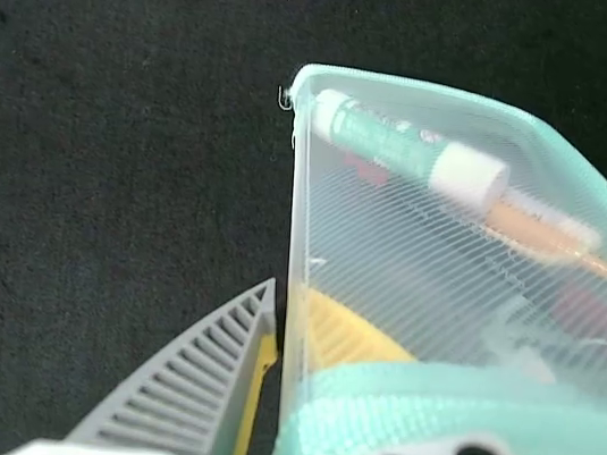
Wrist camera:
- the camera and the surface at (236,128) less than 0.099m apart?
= No.
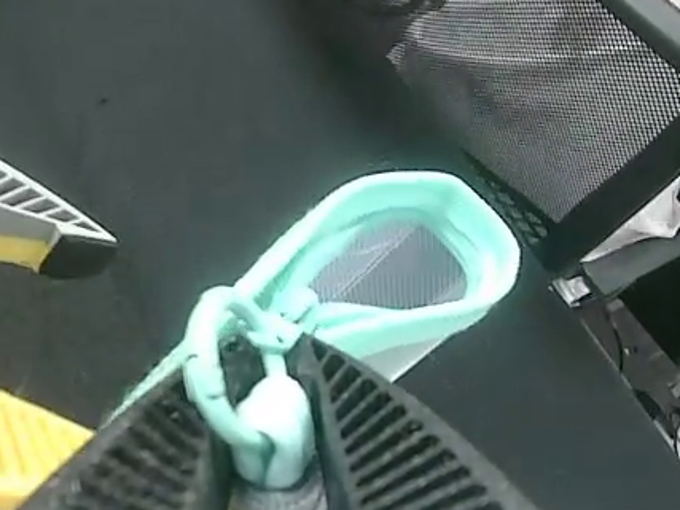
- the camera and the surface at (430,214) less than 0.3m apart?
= Yes.
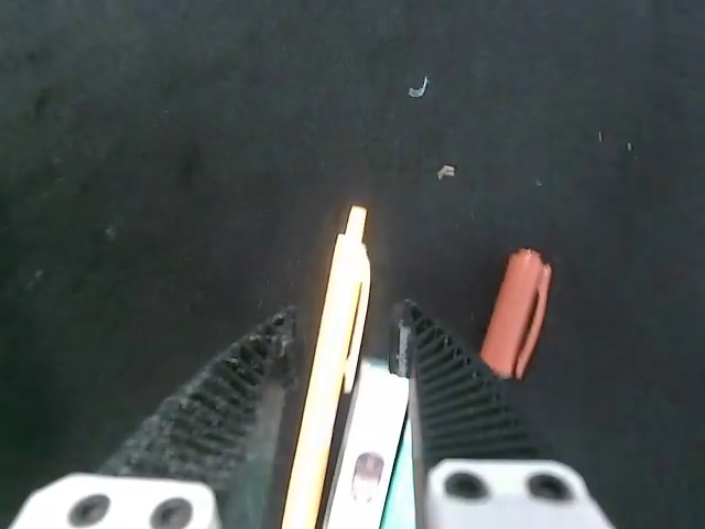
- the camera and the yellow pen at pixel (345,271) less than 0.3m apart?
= Yes.
